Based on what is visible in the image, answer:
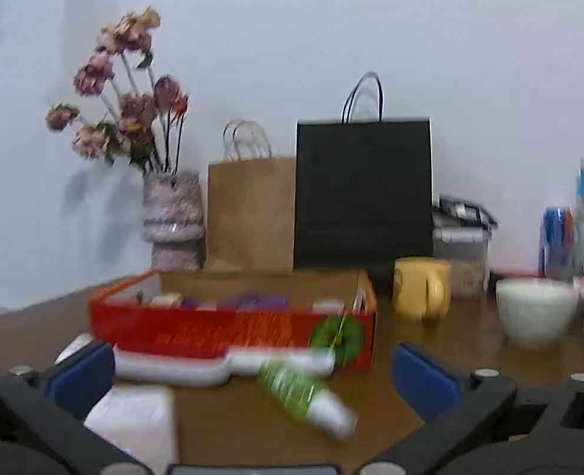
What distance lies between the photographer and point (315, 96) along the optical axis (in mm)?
899

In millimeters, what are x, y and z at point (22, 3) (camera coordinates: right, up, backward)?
(-855, 768, -1087)

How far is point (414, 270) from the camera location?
0.682 m

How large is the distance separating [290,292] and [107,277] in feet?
2.062

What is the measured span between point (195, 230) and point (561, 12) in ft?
3.094

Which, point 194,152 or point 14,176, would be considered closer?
point 194,152

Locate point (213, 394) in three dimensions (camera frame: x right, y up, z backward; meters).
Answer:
(-0.074, -0.150, -0.399)

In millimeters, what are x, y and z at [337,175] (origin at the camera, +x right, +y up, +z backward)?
(83, 112, -798)

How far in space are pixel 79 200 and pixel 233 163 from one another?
479 mm

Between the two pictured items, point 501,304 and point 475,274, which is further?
point 475,274

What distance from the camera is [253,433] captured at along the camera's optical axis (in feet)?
1.079

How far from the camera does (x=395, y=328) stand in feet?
1.982

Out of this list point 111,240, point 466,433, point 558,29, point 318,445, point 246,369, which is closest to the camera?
point 466,433

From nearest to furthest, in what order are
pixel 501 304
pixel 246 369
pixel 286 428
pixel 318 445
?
1. pixel 318 445
2. pixel 286 428
3. pixel 246 369
4. pixel 501 304

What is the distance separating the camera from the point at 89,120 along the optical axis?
104.3 centimetres

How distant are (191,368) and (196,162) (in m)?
0.656

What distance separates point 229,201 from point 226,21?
42.9 cm

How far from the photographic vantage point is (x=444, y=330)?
22.97 inches

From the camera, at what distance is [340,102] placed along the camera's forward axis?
0.888 meters

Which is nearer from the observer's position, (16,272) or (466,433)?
(466,433)

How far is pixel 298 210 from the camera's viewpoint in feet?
2.697

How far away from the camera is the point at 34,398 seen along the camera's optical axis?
7.1 cm

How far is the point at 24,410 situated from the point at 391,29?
37.20 inches
